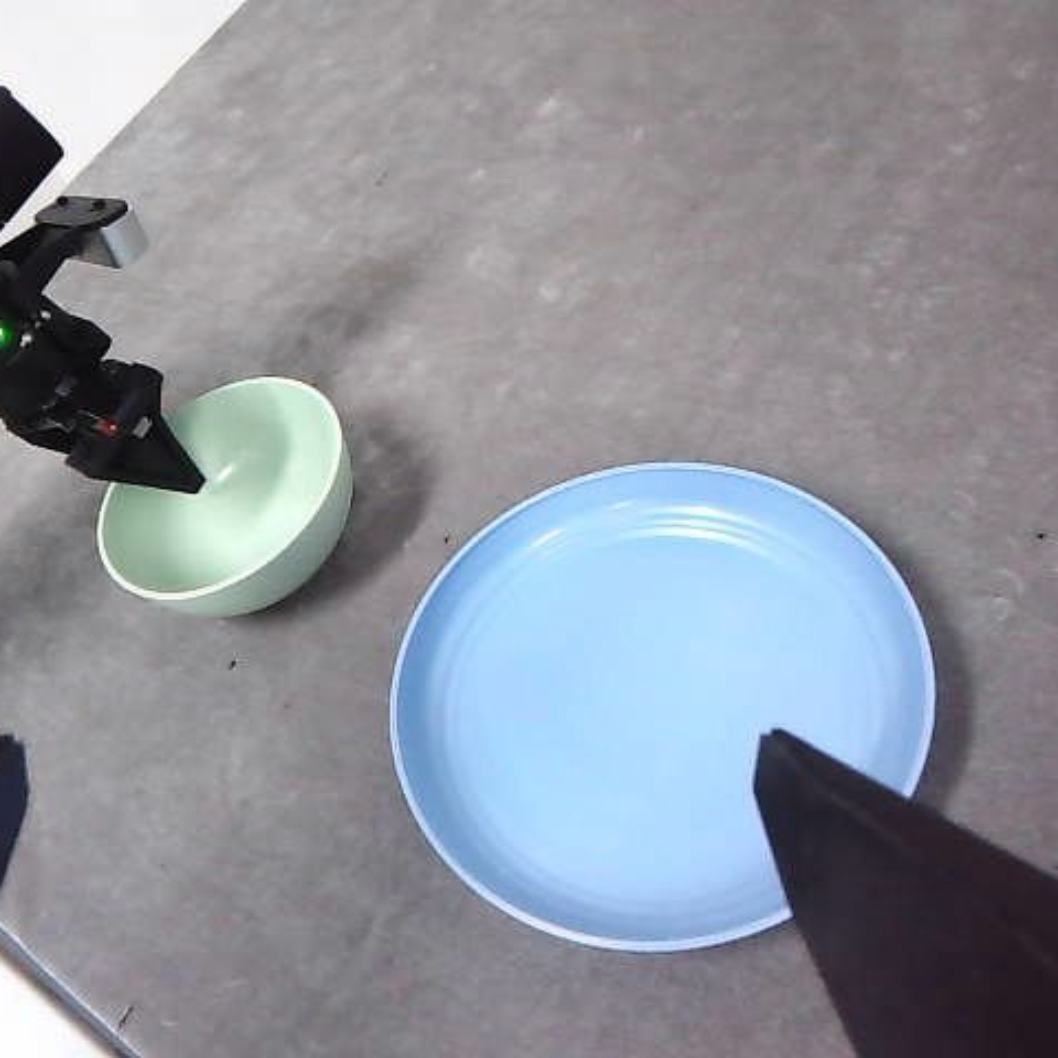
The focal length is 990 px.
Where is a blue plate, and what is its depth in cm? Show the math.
Pixel: (600, 662)
Edge pixels: (472, 887), (839, 514)
Size in the image = sqrt((839 - 472)^2 + (887 - 514)^2) = 523 px
True size ≈ 19.5 cm
Depth = focal length * true size / size in the image = 990 * 19.5 / 523 = 36.9 cm
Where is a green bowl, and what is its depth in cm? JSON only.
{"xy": [228, 549], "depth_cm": 52.6}
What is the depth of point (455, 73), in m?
0.72
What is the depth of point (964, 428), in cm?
40.8
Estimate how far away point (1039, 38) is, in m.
0.52
